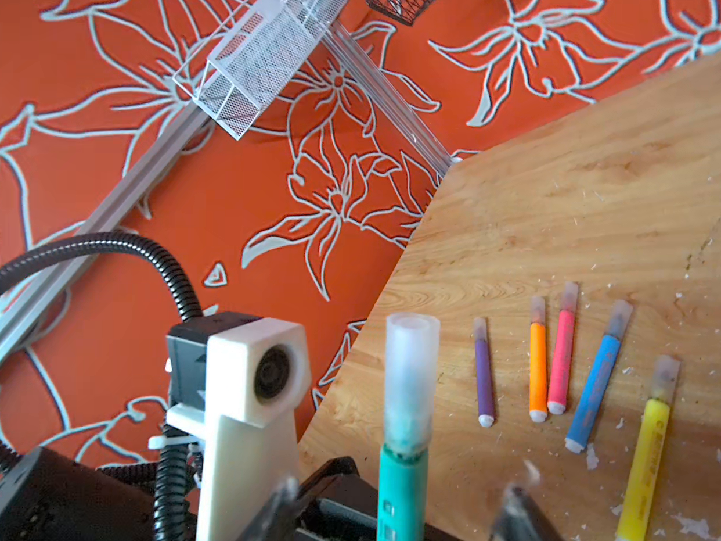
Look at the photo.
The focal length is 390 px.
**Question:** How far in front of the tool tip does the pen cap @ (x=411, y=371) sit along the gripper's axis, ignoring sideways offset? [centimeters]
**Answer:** 2.5 cm.

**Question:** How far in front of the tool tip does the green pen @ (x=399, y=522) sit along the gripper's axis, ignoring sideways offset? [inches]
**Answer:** 0.5 in.

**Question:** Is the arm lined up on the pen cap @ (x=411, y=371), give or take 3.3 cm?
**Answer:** Yes.

